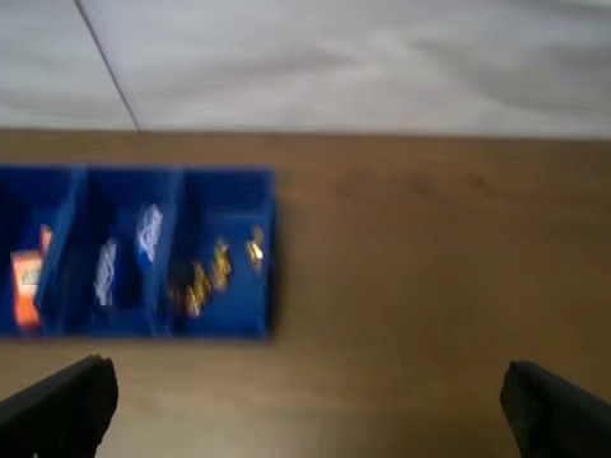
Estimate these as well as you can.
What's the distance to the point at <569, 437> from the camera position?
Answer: 7.5cm.
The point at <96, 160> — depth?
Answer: 53.4cm.
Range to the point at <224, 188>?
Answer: 44.6cm.
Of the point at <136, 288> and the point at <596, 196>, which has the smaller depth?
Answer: The point at <136, 288>.
